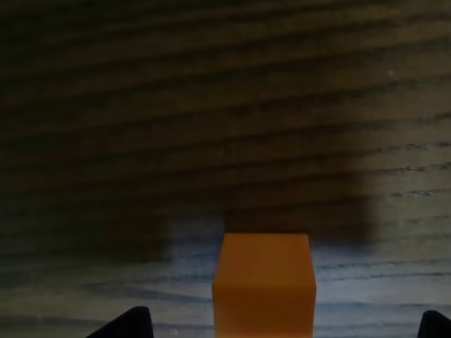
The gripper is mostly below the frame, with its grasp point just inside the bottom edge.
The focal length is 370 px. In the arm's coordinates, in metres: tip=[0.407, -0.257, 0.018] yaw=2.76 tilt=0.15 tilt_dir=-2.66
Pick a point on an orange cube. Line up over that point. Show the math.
Orange cube: at (265, 299)
Spot straight below the gripper: (281, 333)
Offset right in the image ≈ -0.004 m
Offset up in the image ≈ 0.012 m
Image right, in the arm's axes = (cos(yaw), sin(yaw)) = (cos(2.76), sin(2.76)) = (-0.928, 0.372)
Image up, in the arm's axes = (-sin(yaw), cos(yaw)) = (-0.372, -0.928)
Move = offset right × image right + offset up × image up = -0.004 × (-0.928, 0.372) + 0.012 × (-0.372, -0.928) = (-0.001, -0.013) m
Goal = tip + move = (0.407, -0.257) + (-0.001, -0.013) = (0.406, -0.270) m
Distance to move = √((-0.001)² + (-0.013)²) = 0.013 m
Lined up already (within 0.02 m)? 0.013 < 0.02, so yes
